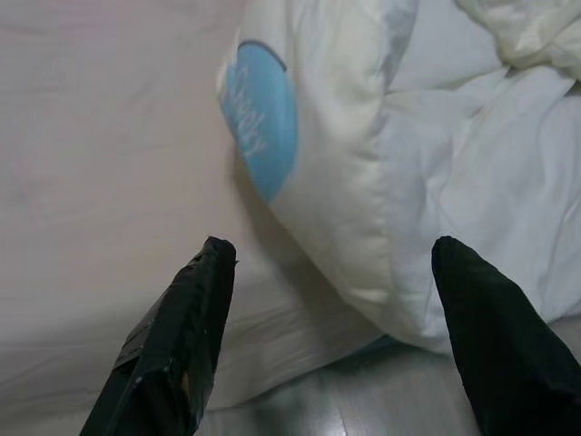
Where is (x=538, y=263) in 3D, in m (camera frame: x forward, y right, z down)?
(0.208, 0.136, 0.025)

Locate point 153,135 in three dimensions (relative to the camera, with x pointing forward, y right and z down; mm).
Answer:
(319, -121, -71)

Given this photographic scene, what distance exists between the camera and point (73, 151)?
0.315m

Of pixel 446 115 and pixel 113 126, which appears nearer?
pixel 446 115

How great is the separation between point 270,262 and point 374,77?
5.86 inches

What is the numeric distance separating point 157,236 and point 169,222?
0.042ft

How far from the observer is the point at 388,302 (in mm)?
171

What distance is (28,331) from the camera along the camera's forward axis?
245mm

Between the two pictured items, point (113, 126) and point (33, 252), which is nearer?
point (33, 252)

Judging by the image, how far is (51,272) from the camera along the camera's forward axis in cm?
25.9

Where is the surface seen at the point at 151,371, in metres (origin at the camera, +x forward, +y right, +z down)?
(0.061, -0.024, 0.025)

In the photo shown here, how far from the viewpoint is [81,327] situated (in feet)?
0.814

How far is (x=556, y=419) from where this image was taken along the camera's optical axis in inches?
2.47

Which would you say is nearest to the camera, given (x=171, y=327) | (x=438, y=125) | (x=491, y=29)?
(x=171, y=327)

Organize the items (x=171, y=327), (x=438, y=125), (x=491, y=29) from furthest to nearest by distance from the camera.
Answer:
(x=491, y=29), (x=438, y=125), (x=171, y=327)

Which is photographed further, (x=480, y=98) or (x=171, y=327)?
(x=480, y=98)

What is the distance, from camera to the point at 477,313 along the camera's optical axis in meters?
0.081

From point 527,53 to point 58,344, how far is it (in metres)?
0.387

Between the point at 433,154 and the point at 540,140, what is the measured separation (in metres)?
0.074

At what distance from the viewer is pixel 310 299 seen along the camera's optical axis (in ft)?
0.829

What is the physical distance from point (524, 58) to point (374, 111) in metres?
0.211

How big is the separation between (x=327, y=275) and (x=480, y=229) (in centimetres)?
8.9

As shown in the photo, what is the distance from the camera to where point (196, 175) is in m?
0.293
